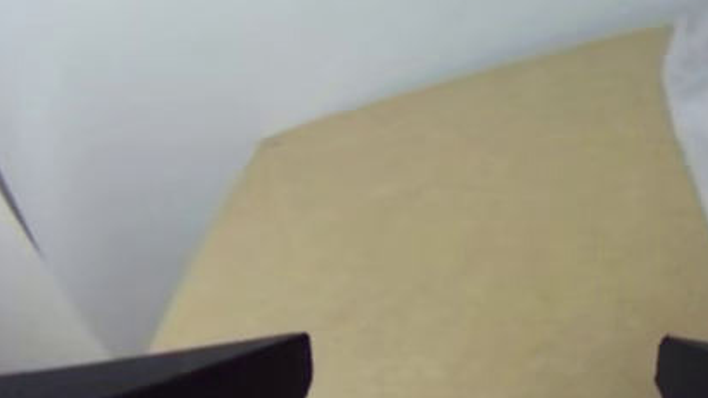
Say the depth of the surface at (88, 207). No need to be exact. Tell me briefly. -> Roughly 71 centimetres from the viewpoint.
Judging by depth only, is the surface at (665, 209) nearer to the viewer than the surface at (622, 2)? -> Yes
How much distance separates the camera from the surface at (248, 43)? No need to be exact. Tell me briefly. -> Looks like 58 centimetres.
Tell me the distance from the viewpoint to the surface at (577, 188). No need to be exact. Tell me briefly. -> 33 centimetres.
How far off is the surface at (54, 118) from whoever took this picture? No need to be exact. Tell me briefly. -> The depth is 65 centimetres.
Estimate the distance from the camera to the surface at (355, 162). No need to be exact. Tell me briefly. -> I'd say 49 centimetres.
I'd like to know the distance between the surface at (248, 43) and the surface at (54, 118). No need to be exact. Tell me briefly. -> It comes to 27 centimetres.
